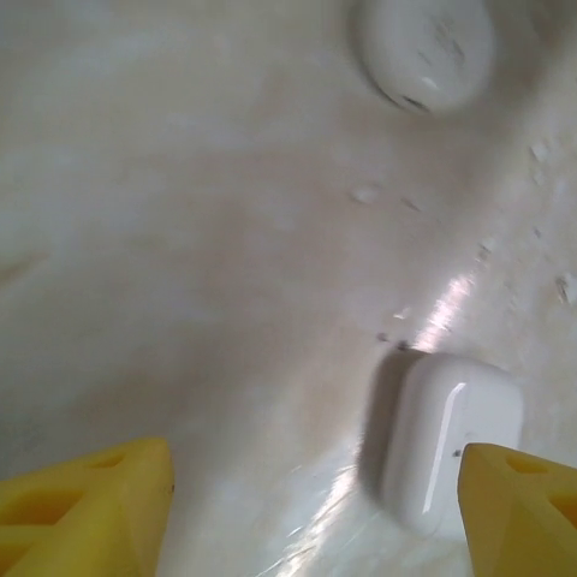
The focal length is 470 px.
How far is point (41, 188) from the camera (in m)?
0.138
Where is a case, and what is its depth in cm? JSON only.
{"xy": [447, 439], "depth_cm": 14.8}
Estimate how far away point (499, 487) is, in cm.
7.4
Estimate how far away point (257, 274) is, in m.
0.155
